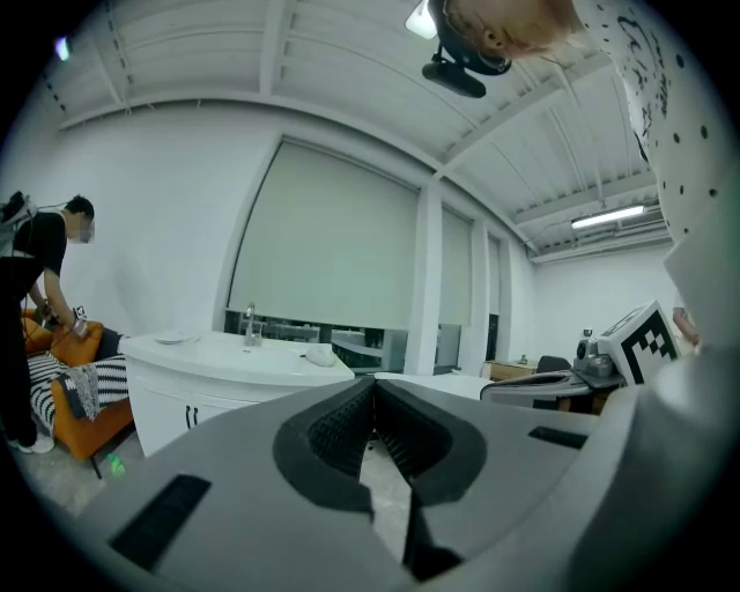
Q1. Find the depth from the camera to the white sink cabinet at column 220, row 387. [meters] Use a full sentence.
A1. The depth of the white sink cabinet at column 220, row 387 is 0.48 m.

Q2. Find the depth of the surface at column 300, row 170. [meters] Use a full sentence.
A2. The depth of the surface at column 300, row 170 is 1.27 m.

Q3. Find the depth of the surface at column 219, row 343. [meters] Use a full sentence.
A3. The depth of the surface at column 219, row 343 is 0.77 m.

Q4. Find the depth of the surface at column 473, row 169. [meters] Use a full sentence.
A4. The depth of the surface at column 473, row 169 is 1.67 m.

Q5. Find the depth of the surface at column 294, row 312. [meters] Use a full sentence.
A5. The depth of the surface at column 294, row 312 is 1.20 m.

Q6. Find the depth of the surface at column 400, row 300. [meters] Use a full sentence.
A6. The depth of the surface at column 400, row 300 is 1.62 m.

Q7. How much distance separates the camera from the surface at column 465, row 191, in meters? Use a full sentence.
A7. The surface at column 465, row 191 appears at a camera distance of 1.97 m.

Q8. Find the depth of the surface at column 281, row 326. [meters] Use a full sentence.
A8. The range from the camera to the surface at column 281, row 326 is 1.70 m.

